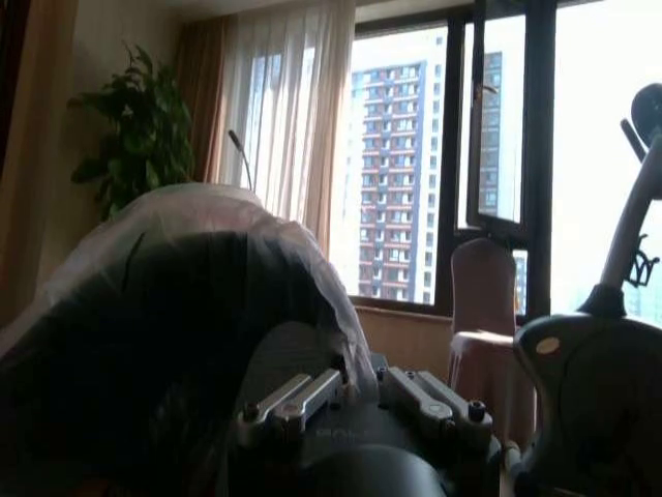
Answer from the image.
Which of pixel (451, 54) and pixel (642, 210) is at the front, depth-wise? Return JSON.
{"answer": "pixel (642, 210)"}
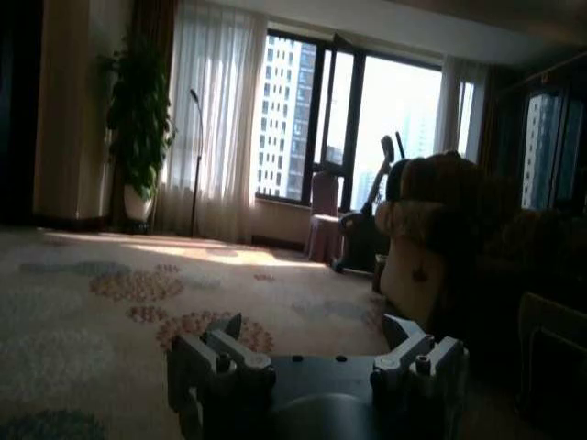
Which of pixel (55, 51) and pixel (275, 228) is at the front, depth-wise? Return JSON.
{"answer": "pixel (55, 51)"}
